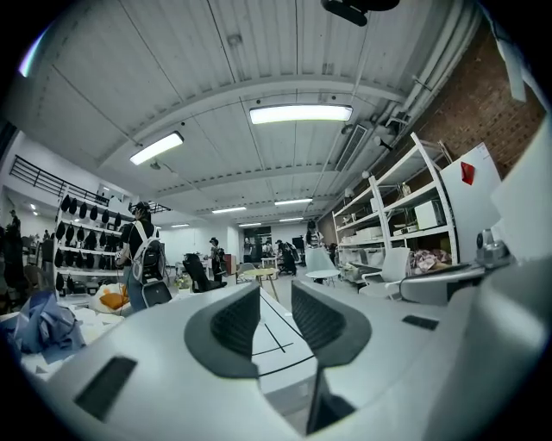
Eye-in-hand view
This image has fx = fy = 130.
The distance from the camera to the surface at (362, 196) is 2.1 m.
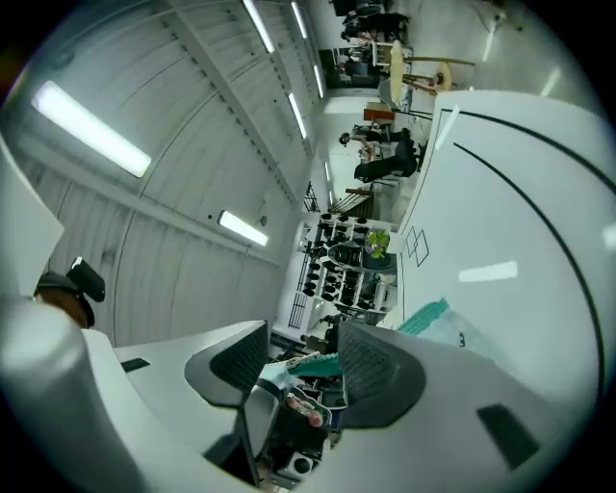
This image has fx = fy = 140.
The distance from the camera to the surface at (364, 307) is 2.7 m.
